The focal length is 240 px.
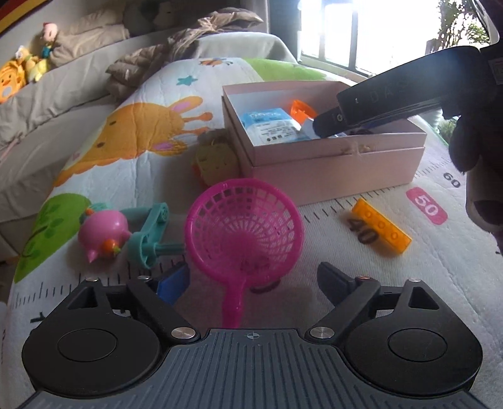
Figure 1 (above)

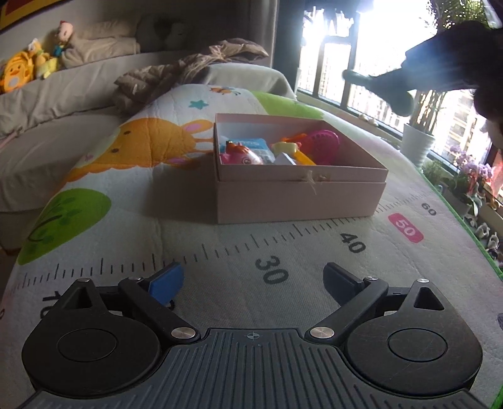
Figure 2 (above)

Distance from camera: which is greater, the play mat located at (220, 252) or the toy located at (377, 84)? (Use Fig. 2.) The play mat.
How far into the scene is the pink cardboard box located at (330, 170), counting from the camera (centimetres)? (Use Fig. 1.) 19.3cm.
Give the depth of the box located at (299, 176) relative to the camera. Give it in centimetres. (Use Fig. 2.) 22.6cm.
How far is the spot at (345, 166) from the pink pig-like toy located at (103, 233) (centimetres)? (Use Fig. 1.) 21.2cm.
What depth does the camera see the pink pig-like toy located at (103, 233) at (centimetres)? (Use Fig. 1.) 16.5cm.
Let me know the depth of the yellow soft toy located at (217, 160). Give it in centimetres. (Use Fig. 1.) 23.9cm.
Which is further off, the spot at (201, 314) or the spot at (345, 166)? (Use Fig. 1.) The spot at (345, 166).
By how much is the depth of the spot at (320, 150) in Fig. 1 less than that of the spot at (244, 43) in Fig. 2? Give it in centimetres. 64.2cm.
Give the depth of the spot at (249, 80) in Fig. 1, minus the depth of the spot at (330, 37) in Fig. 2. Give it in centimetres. -208.7cm.
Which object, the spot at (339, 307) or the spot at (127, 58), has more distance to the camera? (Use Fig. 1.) The spot at (127, 58).
